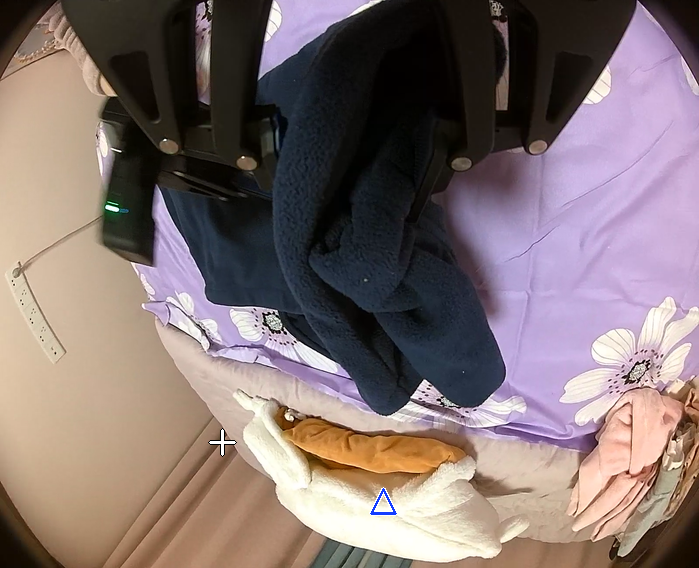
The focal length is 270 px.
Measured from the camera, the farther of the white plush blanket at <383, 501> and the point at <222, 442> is the point at <222, 442>.
